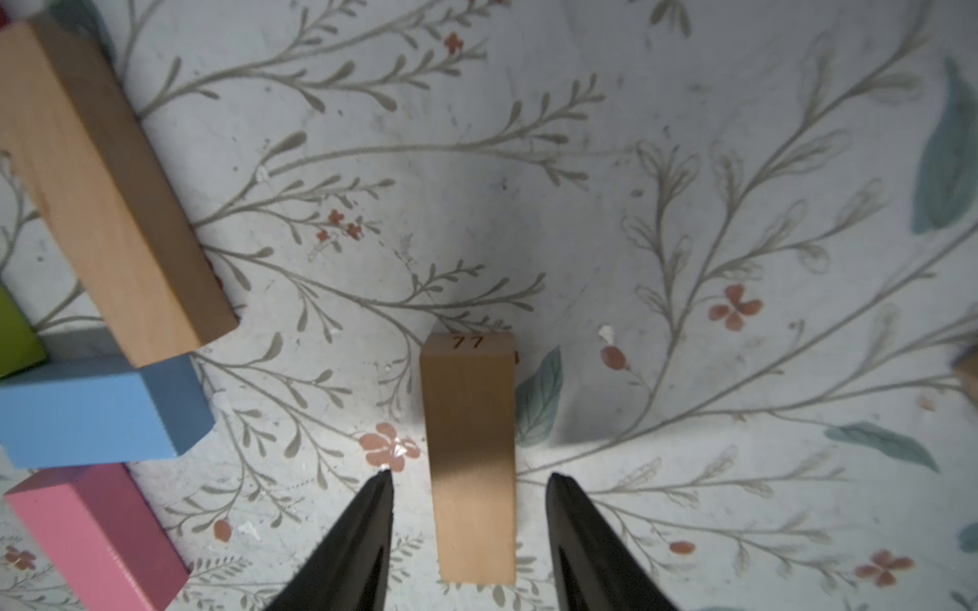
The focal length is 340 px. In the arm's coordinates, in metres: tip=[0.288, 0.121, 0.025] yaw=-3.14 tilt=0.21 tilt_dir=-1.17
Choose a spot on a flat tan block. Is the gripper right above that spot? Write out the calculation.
Flat tan block: pixel (469, 423)
Where the gripper would land: (478, 487)
Offset right in the picture ≈ -0.003 m
Offset up in the picture ≈ 0.020 m
Picture right, in the arm's axes = (cos(yaw), sin(yaw)) = (cos(-3.14), sin(-3.14)) = (-1.000, -0.002)
Picture up, in the arm's axes = (-sin(yaw), cos(yaw)) = (0.002, -1.000)
Move = offset right × picture right + offset up × picture up = -0.003 × (-1.000, -0.002) + 0.020 × (0.002, -1.000) = (0.003, -0.020) m
Goal = tip + move = (0.288, 0.121) + (0.003, -0.020) = (0.291, 0.101) m
Length of the move = √(0.003² + (-0.020)²) = 0.02022 m
Lined up (within 0.02 m)? 0.02022 ≥ 0.02, so no
